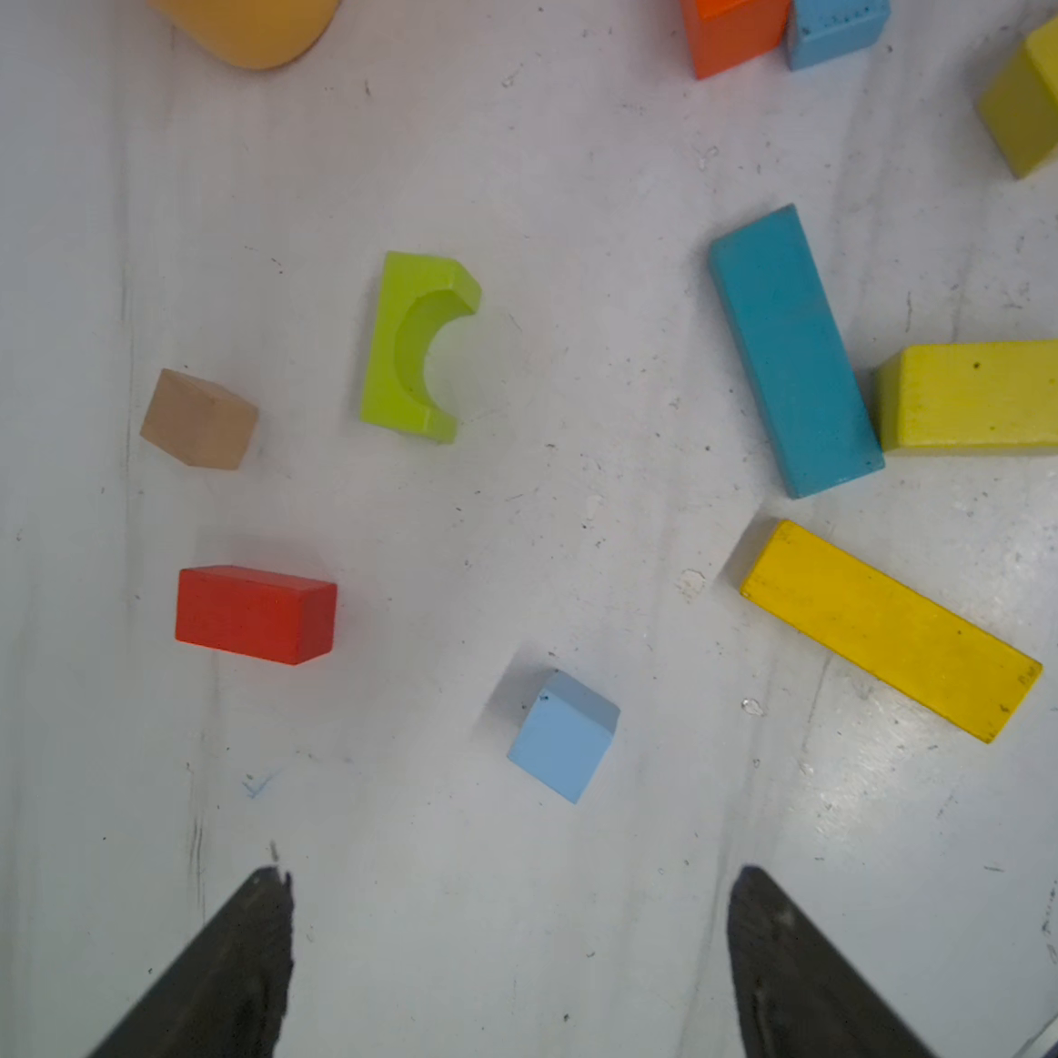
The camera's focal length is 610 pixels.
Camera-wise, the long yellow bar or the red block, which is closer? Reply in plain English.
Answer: The long yellow bar is closest.
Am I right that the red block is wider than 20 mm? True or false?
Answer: True.
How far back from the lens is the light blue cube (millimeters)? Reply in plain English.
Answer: The depth is 218 mm.
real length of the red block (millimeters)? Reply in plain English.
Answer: I'd guess 65 mm.
